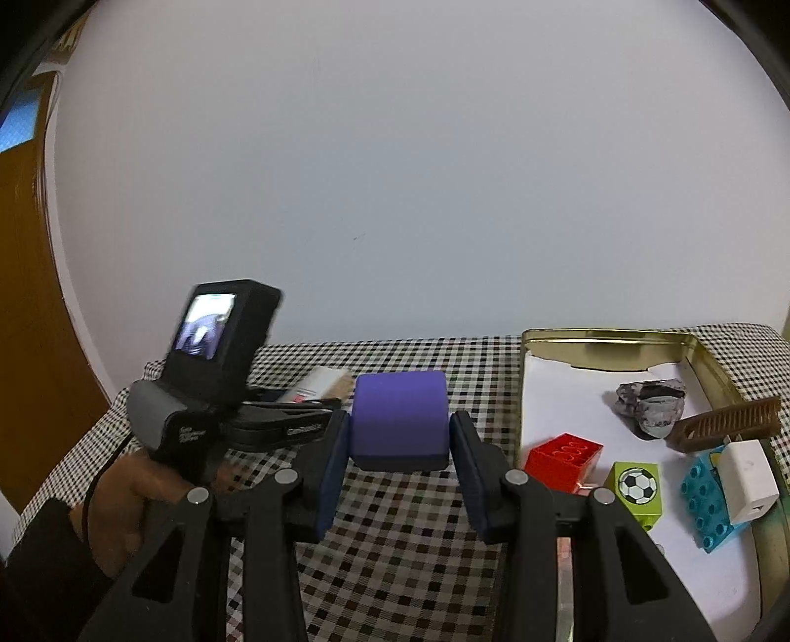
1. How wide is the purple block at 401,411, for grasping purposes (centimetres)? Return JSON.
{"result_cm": 3.7}
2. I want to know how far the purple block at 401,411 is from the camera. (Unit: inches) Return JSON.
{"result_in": 4.5}
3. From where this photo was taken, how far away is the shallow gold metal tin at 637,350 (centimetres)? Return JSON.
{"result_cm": 24.2}
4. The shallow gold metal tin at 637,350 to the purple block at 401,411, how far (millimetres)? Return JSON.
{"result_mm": 278}
